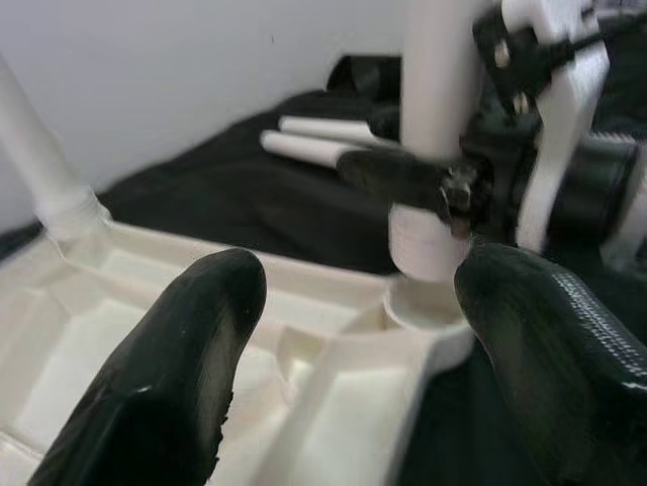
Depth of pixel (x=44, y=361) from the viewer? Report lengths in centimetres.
30.6 centimetres
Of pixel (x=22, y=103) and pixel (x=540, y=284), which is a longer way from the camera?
pixel (x=22, y=103)
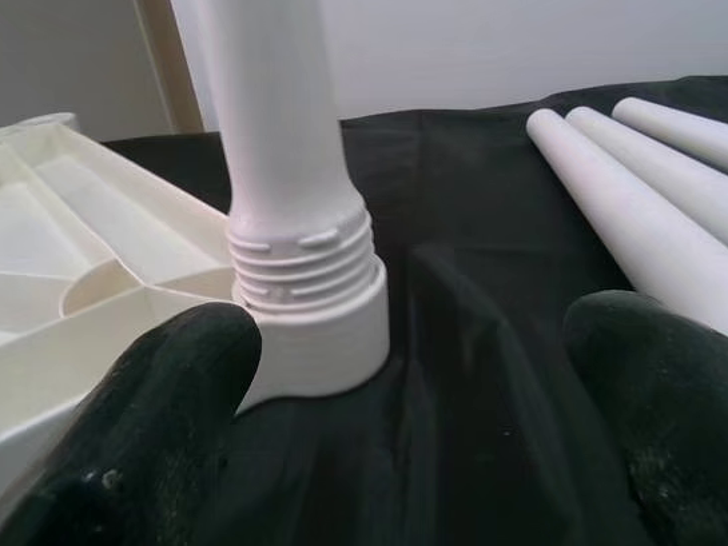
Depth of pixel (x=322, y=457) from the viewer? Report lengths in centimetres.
18.6 centimetres
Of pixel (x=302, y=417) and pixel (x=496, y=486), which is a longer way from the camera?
pixel (x=302, y=417)
